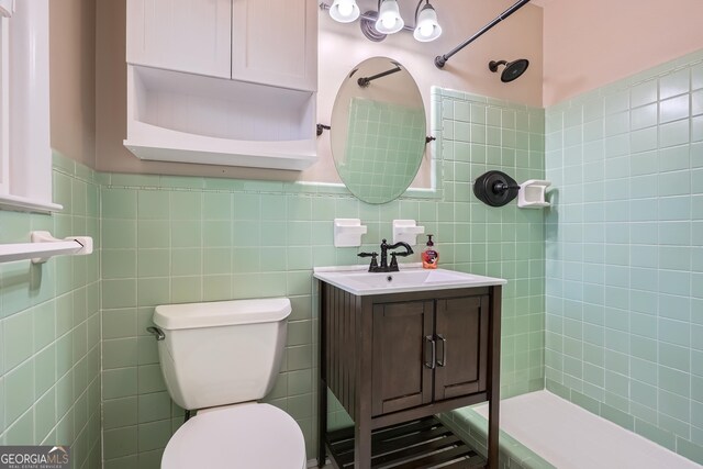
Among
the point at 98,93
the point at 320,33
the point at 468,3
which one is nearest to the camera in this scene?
the point at 98,93

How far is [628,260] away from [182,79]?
215 centimetres

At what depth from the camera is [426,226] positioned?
1.70 meters

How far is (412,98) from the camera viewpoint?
1.70 meters

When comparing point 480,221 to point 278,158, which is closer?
point 278,158

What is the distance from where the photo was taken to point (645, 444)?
1497mm

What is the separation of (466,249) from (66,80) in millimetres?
1793

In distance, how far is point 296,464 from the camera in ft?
2.85

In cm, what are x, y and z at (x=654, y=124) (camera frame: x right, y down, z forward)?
(142, -51, 150)

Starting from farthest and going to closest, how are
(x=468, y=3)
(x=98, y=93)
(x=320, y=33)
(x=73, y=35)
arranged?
(x=468, y=3) > (x=320, y=33) > (x=98, y=93) > (x=73, y=35)

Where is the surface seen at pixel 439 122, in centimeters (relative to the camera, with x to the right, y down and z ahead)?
(48, -61, 175)

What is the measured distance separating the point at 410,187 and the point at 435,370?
0.90 meters

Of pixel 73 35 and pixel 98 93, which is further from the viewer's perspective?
pixel 98 93

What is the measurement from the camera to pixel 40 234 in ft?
2.52

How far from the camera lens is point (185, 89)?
1.23m

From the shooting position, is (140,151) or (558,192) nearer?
(140,151)

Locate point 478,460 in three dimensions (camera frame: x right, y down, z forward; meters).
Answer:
(0.52, 0.92, 1.31)

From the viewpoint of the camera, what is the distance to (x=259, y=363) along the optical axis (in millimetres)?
1193

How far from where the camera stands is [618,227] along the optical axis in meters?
1.63

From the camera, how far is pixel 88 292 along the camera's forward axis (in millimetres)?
1104

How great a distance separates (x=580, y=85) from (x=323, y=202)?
1636mm

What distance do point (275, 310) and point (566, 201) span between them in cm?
176

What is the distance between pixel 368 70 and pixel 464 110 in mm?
597
